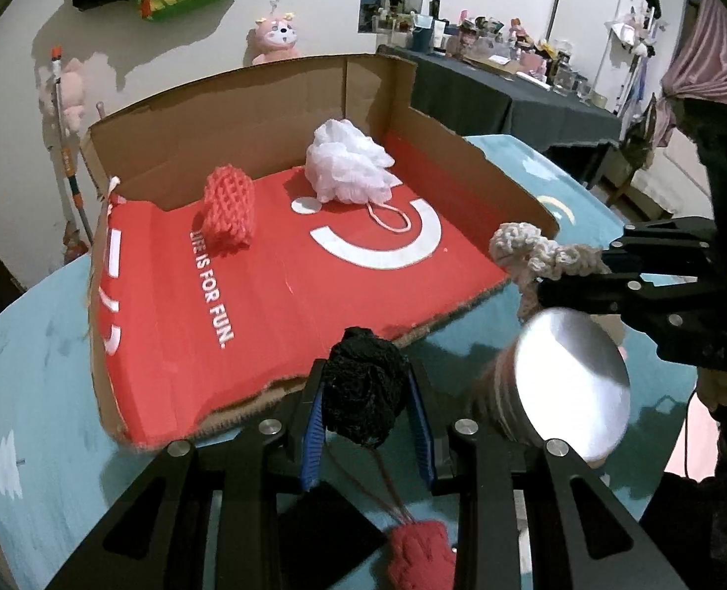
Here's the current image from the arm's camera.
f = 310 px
Is the separation between the spot at <417, 214> and the camera under 70 cm?
a: No
b: Yes
Answer: b
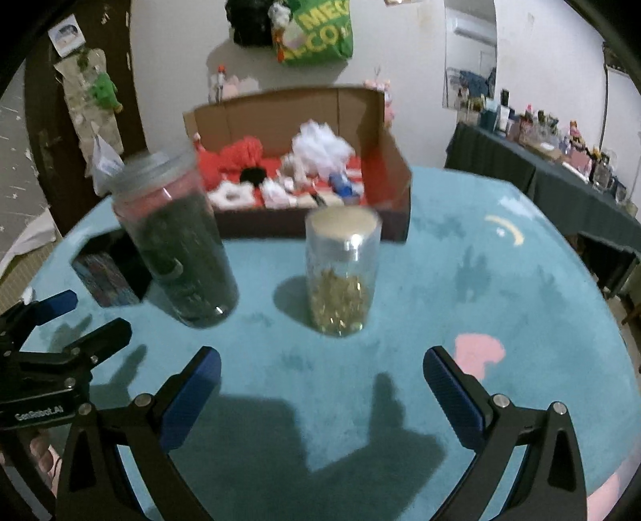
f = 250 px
Is the separation between the spot at <200, 237> and the camera under 5.6 cm?
a: No
b: Yes
Answer: a
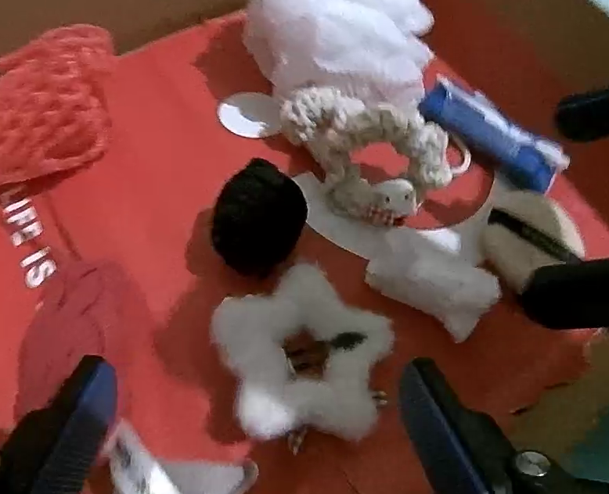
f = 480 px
Is the separation between the spot at <91, 369> and the camera under 20 cm?
a: Yes
b: No
Answer: a
